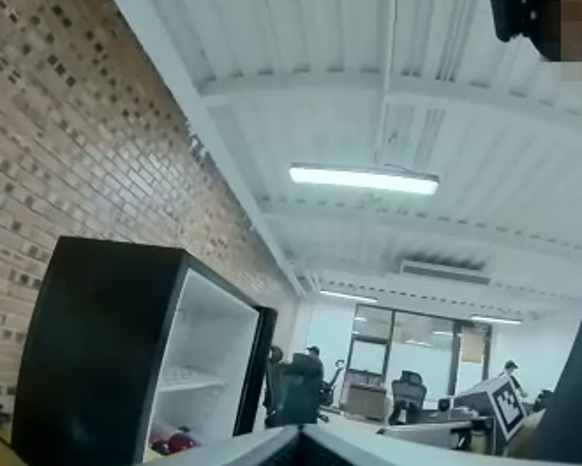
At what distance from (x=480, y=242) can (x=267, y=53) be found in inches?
119.73

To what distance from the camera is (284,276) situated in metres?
4.55

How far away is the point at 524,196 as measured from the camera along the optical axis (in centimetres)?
228.3

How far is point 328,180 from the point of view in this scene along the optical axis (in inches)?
91.12

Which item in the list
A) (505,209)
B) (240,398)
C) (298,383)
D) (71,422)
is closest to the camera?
(71,422)

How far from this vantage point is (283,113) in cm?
232.9

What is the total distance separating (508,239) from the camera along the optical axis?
2838 millimetres

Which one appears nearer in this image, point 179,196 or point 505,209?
point 179,196

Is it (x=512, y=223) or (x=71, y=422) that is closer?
(x=71, y=422)

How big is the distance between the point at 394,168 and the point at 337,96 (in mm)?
709

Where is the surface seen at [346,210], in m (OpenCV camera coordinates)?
(0.700, -0.289, 3.381)

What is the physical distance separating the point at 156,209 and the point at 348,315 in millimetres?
3645

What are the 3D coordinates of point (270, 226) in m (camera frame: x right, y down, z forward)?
(-0.298, -0.095, 3.961)

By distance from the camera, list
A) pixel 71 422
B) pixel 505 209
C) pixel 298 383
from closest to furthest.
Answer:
1. pixel 71 422
2. pixel 298 383
3. pixel 505 209

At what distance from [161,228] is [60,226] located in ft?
2.45

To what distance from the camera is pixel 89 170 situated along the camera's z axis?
1.21 metres

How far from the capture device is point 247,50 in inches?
72.54

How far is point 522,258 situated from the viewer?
3.03 metres

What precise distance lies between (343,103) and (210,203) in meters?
1.40

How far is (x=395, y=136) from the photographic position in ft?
7.40

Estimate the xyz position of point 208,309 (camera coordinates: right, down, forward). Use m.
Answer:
(-0.247, 0.223, 0.750)

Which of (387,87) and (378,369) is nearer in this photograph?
(387,87)

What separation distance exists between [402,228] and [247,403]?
2971 mm
